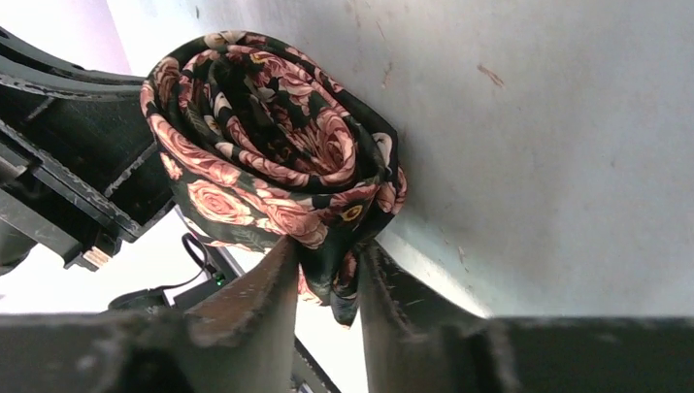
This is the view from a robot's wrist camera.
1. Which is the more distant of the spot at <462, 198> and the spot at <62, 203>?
the spot at <62, 203>
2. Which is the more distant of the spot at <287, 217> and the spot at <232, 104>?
the spot at <232, 104>
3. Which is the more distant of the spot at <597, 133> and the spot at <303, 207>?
the spot at <303, 207>
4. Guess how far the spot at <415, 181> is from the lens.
5.2 in
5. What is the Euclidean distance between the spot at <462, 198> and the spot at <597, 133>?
1.7 in
